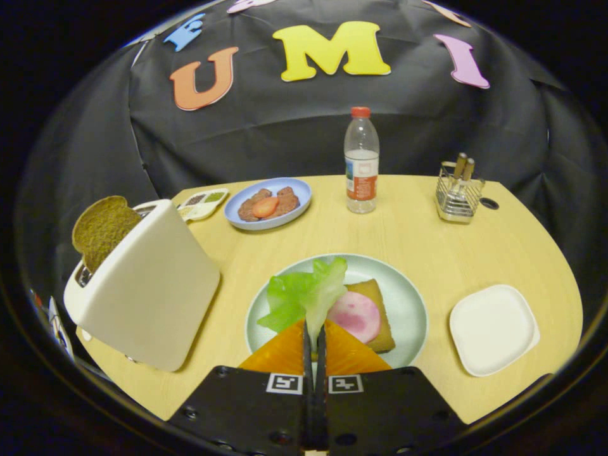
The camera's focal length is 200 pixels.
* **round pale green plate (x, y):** x=410, y=304
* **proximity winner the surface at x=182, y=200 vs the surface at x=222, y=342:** surface at x=222, y=342
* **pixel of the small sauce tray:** x=203, y=202
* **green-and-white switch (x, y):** green-and-white switch not found
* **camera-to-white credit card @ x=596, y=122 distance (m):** not in view
